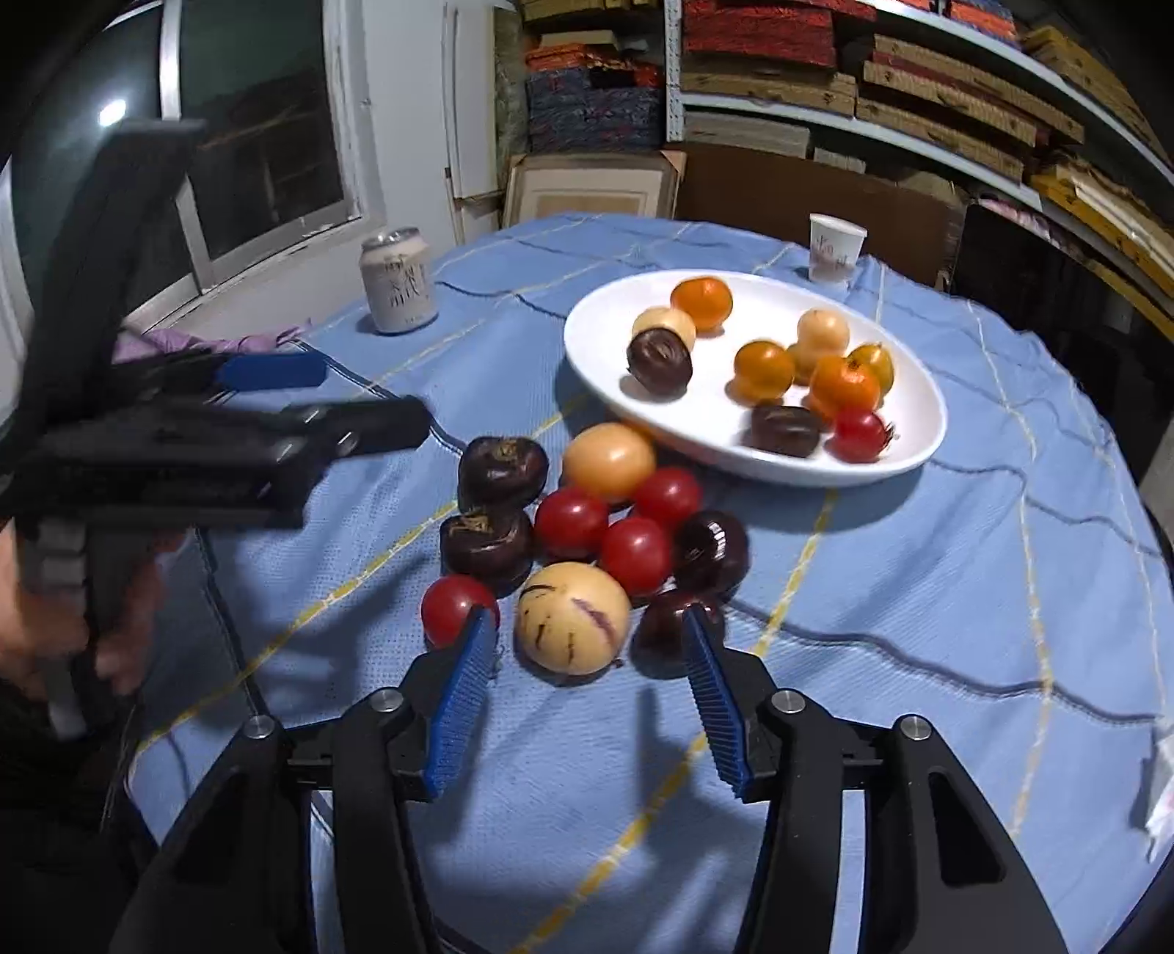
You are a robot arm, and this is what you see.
The estimated depth of the white plate from the camera is 24.6 centimeters.
Of the paper cup and the pale round fruit located at x=572, y=610, the one in front from the camera's view is the pale round fruit.
In reality, the pale round fruit located at x=572, y=610 is 3.8 centimeters wide.
